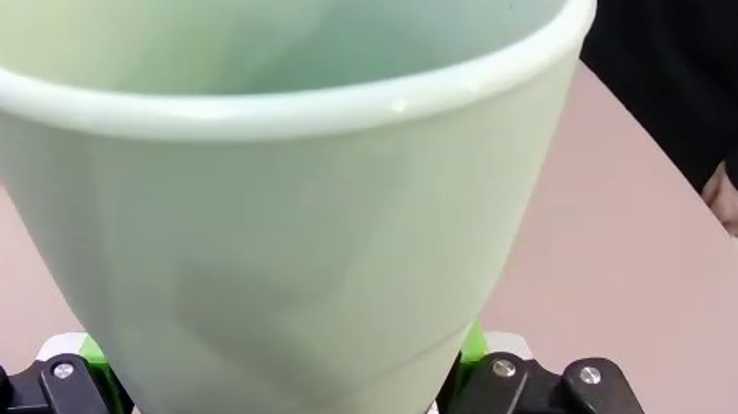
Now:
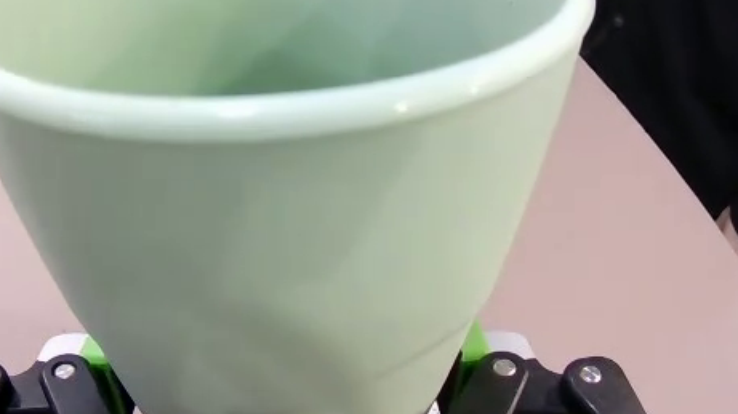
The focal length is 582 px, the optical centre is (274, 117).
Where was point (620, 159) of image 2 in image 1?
[602, 137]
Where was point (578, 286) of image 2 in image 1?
[565, 267]
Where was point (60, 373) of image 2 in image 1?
on the gripper
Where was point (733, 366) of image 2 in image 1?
[719, 331]
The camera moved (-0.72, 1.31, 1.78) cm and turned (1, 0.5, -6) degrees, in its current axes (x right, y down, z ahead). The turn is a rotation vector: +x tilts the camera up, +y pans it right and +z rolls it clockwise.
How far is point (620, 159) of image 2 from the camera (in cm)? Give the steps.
In image 1: (602, 137)
Lens distortion: too large to triangulate
Depth by eye ≈ 27.3 cm
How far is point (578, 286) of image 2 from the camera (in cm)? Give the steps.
In image 1: (565, 267)
Lens distortion: too large to triangulate
Depth by eye ≈ 20.8 cm
